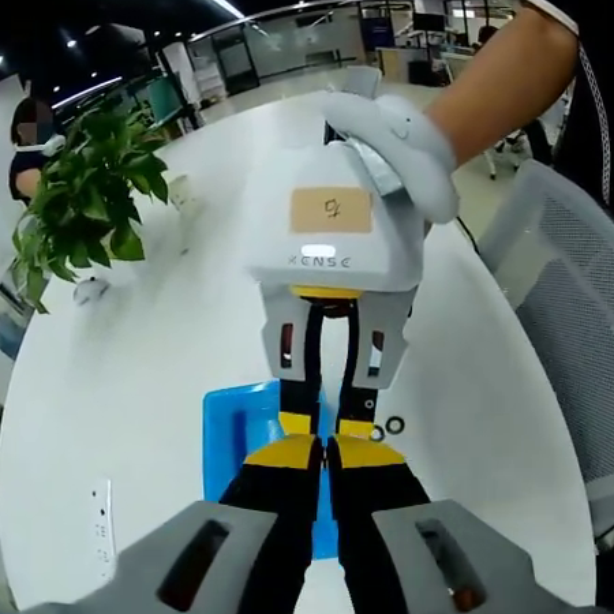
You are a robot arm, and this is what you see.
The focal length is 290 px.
Prompt: What is the longest measurement of the tan sticker @ (339, 209)?
Response: 2.5 centimeters

